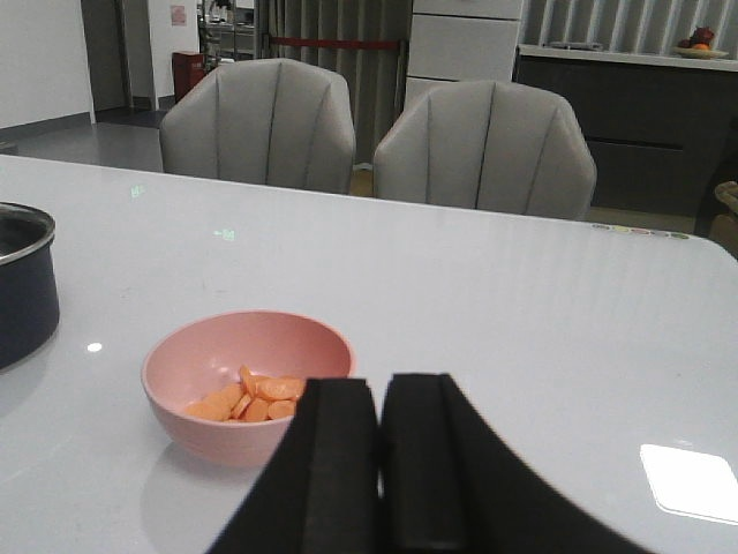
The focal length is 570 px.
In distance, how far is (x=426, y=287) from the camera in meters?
0.635

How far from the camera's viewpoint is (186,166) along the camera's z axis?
136.2cm

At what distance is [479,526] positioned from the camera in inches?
2.82

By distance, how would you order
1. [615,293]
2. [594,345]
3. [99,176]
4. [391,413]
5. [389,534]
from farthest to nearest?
[99,176] > [615,293] > [594,345] > [391,413] > [389,534]

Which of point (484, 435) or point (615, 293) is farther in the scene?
point (615, 293)

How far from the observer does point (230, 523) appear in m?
0.073

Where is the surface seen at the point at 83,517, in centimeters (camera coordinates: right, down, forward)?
(-15.8, 14.2, 32.1)

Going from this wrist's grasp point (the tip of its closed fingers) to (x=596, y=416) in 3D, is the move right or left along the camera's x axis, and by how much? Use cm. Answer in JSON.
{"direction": "right", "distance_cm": 17.5}

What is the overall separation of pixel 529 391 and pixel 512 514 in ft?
1.362

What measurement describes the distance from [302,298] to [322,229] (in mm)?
220

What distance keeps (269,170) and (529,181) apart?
0.634 m

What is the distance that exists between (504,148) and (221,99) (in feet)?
2.236

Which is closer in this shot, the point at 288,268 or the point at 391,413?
the point at 391,413

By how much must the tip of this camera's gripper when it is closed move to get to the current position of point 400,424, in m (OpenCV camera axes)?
(0.003, -0.006, -0.024)

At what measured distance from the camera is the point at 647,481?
1.242 feet

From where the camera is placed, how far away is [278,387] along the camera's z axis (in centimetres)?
40.8

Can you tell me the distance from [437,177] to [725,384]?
0.886 m

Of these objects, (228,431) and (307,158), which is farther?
(307,158)

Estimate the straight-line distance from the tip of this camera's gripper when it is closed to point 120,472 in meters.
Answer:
0.300

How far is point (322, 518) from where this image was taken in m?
0.072

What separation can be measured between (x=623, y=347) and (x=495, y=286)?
0.155 meters

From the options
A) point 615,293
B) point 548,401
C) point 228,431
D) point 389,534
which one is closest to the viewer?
point 389,534

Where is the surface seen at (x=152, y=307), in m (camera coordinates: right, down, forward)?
(-0.204, 0.042, 0.548)

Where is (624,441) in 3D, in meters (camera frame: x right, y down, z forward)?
(0.188, 0.128, 0.415)

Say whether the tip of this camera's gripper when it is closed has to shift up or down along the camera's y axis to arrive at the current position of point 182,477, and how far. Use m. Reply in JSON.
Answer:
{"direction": "down", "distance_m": 0.100}

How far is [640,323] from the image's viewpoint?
1.936ft

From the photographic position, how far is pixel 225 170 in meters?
1.422
